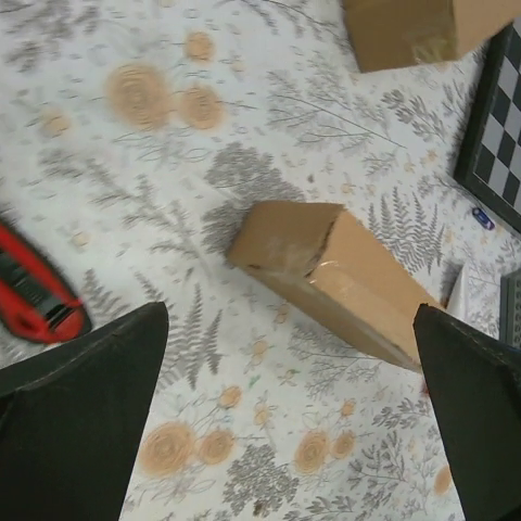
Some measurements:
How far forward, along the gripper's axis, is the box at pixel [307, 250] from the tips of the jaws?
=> 8.3 centimeters.
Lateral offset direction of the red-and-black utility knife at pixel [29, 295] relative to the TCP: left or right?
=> Left.
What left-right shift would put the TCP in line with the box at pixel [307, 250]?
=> Right by 0.8 centimeters.
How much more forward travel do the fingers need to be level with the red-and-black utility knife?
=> 4.6 centimeters.
